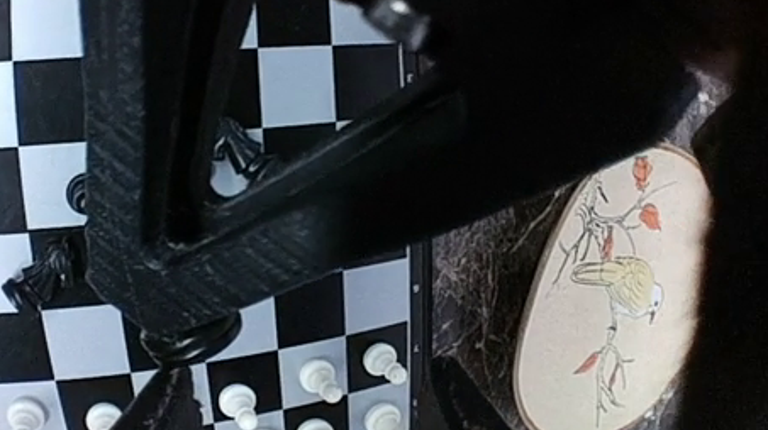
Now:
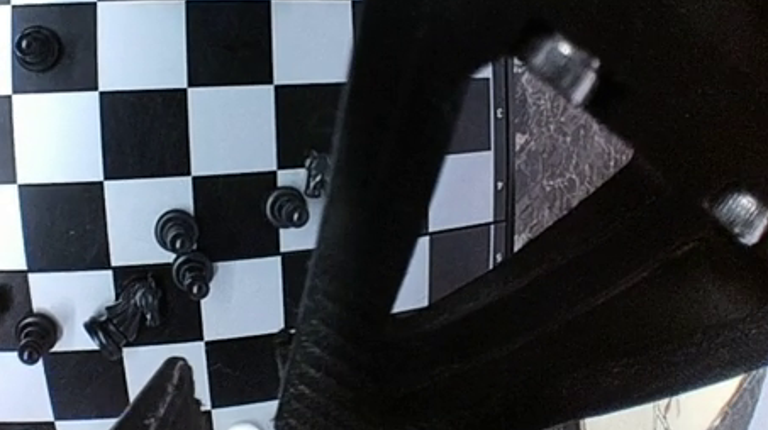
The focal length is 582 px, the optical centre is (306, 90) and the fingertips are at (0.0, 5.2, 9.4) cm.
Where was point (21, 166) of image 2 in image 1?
out of view
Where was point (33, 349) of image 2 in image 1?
out of view
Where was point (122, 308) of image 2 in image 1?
[37, 270]
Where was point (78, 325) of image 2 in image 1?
out of view
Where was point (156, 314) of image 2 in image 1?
[70, 275]
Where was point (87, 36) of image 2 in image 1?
[2, 9]
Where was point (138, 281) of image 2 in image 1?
[52, 244]
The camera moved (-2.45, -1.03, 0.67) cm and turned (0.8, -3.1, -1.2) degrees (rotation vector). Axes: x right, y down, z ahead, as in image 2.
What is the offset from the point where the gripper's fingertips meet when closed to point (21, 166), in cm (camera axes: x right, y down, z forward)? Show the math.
In image 1: out of view, so can't triangulate
Estimated depth ≈ 18.6 cm
Right of the camera ≈ -10.0 cm
Down from the camera ≈ 2.7 cm
From the fingertips = (right, down, depth) - fingertips = (-10.0, 2.7, 18.6) - (0.0, 5.2, 9.4) = (-10.0, -2.5, 9.2) cm
Between the fingers? no
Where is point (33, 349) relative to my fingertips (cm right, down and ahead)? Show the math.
In image 1: out of view, so can't triangulate
Estimated depth ≈ 16.8 cm
Right of the camera ≈ -9.2 cm
Down from the camera ≈ 8.7 cm
From the fingertips = (right, down, depth) - fingertips = (-9.2, 8.7, 16.8) - (0.0, 5.2, 9.4) = (-9.2, 3.5, 7.4) cm
Between the fingers? no
